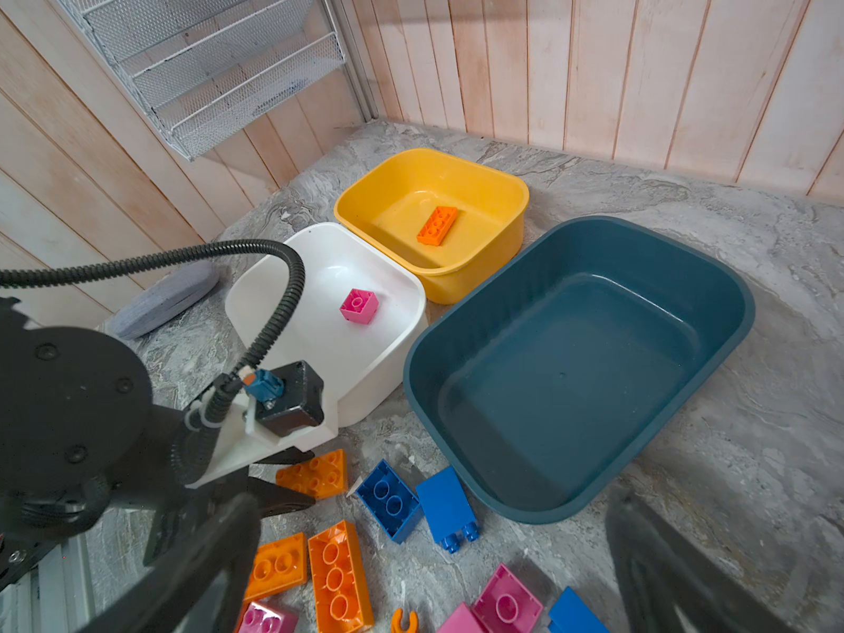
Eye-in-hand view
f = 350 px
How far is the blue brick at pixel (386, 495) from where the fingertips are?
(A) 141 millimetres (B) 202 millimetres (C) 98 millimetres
(B) 202 millimetres

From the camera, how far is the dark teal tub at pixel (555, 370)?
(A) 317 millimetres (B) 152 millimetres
(A) 317 millimetres

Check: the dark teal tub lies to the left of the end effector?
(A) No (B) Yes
(A) No

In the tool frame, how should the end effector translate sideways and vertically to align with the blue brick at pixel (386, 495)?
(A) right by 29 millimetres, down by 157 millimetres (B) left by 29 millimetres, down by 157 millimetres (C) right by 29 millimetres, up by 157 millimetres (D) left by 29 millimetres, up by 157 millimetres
(B) left by 29 millimetres, down by 157 millimetres

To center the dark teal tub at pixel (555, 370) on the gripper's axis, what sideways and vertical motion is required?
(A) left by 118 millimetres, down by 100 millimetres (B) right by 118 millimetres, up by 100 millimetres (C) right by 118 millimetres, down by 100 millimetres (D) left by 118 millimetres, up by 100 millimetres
(C) right by 118 millimetres, down by 100 millimetres

